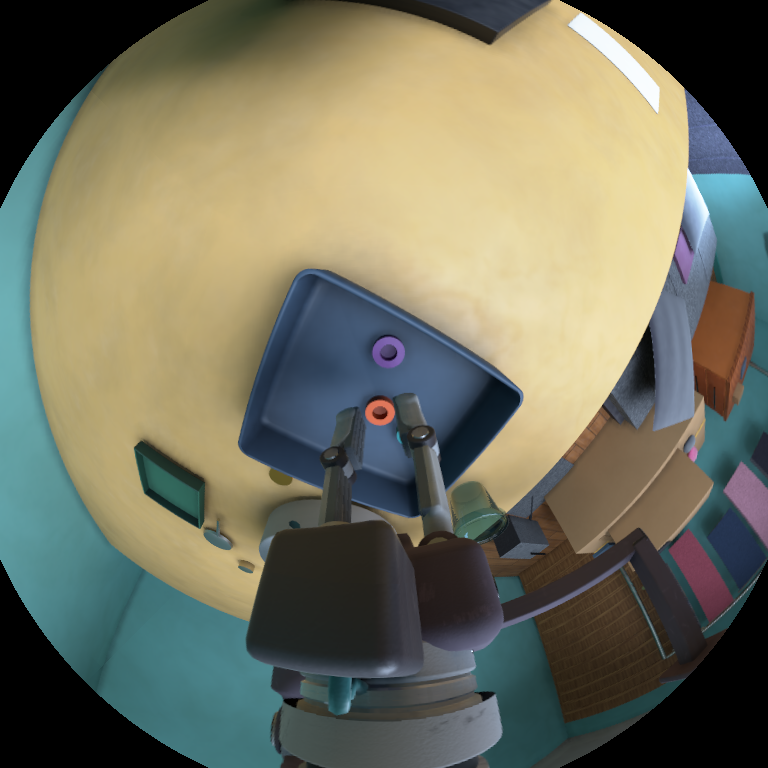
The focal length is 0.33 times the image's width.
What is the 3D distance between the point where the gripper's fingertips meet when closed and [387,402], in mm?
60

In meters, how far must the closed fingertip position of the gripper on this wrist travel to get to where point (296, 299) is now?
0.087

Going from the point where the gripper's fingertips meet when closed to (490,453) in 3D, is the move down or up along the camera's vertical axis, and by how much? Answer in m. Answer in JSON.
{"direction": "down", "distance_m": 0.047}

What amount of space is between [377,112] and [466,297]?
0.163 meters

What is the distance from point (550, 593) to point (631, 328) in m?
0.287

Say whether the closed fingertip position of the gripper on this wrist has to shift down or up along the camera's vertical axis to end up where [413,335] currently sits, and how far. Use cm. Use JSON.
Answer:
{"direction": "up", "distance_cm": 5.7}

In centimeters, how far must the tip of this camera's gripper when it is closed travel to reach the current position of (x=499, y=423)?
9.1

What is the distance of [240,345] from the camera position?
0.595ft

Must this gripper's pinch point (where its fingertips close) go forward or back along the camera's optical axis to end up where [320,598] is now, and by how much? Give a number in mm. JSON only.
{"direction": "back", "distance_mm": 103}

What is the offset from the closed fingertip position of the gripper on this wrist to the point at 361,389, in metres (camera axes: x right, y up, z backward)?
(-0.015, 0.019, -0.064)

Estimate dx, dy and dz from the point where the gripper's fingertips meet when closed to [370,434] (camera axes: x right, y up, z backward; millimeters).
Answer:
(-9, -19, -82)

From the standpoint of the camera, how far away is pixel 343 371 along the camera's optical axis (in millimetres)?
185

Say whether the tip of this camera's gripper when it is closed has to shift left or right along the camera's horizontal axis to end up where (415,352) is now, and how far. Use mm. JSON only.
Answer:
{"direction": "right", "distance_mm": 25}

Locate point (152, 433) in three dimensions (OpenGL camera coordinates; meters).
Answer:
(-0.285, -0.061, -0.217)

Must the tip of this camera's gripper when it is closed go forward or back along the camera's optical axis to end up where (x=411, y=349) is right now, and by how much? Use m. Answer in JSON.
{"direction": "forward", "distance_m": 0.052}

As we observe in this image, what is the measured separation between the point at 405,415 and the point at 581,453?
79.60 inches

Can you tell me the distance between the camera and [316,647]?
1.8 cm

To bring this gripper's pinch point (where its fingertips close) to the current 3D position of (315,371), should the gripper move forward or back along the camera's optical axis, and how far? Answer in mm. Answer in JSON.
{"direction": "forward", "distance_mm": 57}

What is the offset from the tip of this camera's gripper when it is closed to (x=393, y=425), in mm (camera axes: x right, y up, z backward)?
(10, -11, -79)

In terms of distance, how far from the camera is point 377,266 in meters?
0.163
